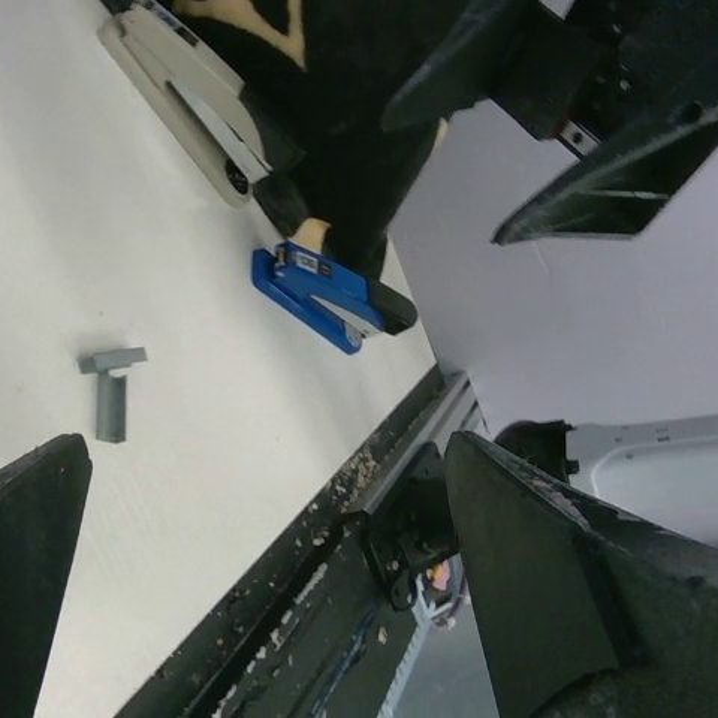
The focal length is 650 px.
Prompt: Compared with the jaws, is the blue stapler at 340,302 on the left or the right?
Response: Right, that's it.

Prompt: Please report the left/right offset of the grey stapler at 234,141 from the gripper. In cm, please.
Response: About 2.3 cm left.

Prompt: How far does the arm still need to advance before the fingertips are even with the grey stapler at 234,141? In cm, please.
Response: Roughly 32.5 cm ahead of the tips.

